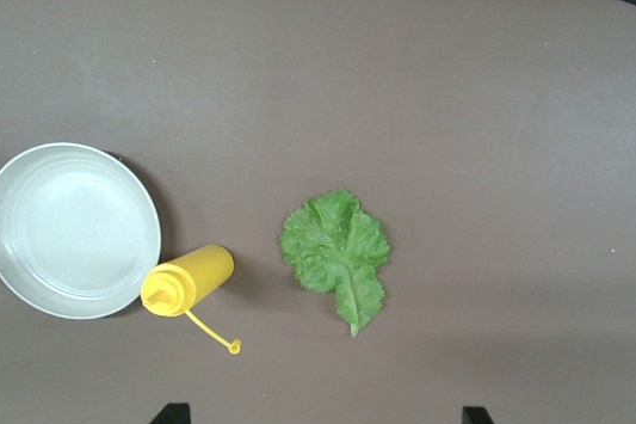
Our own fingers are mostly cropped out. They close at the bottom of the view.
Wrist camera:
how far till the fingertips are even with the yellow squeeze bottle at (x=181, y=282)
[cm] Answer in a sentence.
The along-axis distance from the fingertips to the yellow squeeze bottle at (x=181, y=282) works out to 23.7cm.

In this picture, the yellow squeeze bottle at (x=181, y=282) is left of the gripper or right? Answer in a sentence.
Horizontally, the yellow squeeze bottle at (x=181, y=282) is offset from the gripper to the left.

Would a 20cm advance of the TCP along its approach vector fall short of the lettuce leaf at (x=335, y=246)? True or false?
true

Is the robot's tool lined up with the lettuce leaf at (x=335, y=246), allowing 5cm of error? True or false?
true

